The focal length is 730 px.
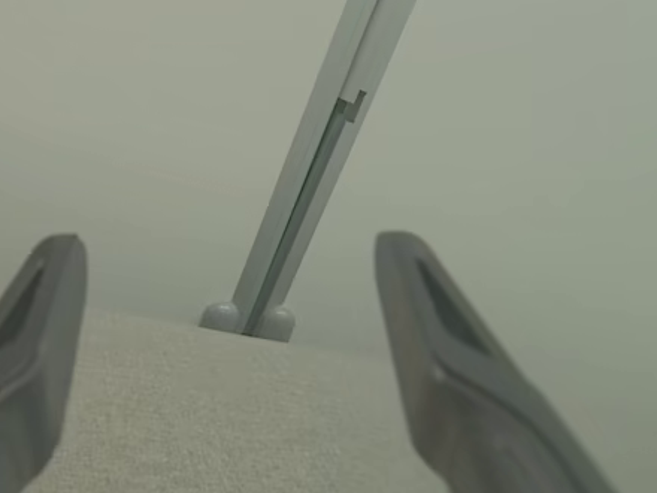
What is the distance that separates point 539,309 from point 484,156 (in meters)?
0.244

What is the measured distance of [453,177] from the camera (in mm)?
842

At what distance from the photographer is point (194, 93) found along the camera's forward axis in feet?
2.264

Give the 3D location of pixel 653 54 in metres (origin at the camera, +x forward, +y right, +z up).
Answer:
(0.856, 0.365, 0.218)

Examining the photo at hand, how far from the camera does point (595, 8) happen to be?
804 mm

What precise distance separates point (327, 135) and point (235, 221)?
0.134m

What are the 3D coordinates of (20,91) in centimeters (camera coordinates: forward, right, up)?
(63.2, -27.8, 14.0)

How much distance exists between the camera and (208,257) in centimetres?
77.6

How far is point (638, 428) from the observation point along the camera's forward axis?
642 mm

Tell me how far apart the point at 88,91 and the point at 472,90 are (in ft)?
1.324

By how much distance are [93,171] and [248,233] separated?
0.587 feet

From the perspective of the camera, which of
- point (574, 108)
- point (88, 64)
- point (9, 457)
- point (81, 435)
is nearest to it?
point (9, 457)

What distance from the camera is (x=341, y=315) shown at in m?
0.879

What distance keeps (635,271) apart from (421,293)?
3.220 ft

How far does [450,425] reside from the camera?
0.083 m

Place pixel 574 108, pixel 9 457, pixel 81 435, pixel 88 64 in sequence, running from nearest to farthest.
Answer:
pixel 9 457, pixel 81 435, pixel 88 64, pixel 574 108

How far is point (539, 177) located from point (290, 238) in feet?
0.994

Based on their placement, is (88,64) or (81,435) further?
(88,64)

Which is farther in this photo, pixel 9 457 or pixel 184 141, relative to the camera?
pixel 184 141

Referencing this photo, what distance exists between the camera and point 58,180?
0.680 meters

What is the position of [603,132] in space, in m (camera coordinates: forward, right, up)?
(0.881, 0.318, 0.134)

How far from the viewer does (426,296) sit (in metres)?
0.095

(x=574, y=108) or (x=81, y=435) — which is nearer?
(x=81, y=435)
